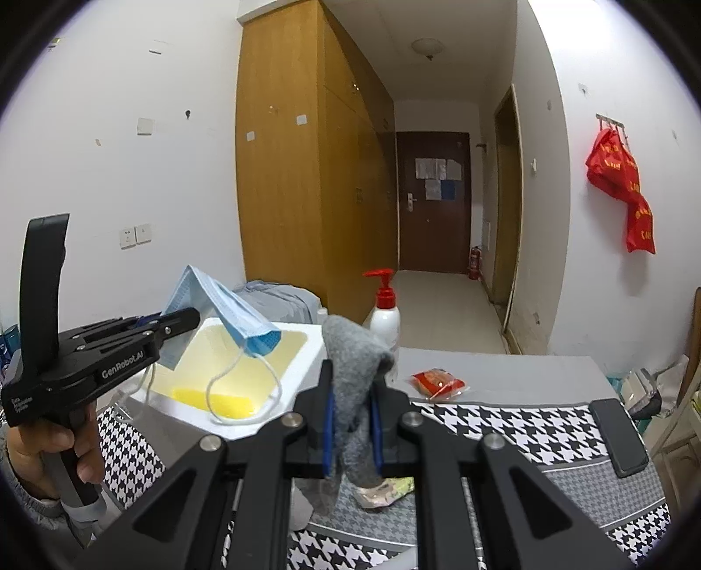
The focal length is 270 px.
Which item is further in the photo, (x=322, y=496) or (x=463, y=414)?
(x=463, y=414)

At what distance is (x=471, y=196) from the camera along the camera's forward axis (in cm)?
321.2

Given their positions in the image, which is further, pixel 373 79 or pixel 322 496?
pixel 373 79

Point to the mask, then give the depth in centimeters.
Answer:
(228,316), 17.6 centimeters

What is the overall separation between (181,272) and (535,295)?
6.566ft

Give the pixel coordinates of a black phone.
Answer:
[618,433]

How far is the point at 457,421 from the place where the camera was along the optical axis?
13.13 inches

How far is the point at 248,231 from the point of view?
1558 millimetres

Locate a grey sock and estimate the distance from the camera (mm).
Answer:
(355,350), 93 mm

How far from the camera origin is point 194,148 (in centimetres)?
109.4

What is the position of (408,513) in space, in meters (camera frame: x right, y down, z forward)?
(0.060, 0.226, 0.212)

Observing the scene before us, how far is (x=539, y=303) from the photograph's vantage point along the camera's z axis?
129.1 centimetres

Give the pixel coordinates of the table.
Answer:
[503, 430]

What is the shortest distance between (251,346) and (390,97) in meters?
3.873

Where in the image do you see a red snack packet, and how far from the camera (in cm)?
(438, 380), 39.5 cm

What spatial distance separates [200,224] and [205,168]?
0.323 m

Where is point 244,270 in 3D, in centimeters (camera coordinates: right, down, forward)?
(-69.9, -18.3, 165.7)

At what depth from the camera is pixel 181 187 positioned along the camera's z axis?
1.078 meters

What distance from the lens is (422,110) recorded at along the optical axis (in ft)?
9.791

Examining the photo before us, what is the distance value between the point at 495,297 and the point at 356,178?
6.046 feet

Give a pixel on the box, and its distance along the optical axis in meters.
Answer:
[306,350], 0.244 meters

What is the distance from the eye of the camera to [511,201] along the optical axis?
2.133m

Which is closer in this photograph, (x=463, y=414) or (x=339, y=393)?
(x=339, y=393)
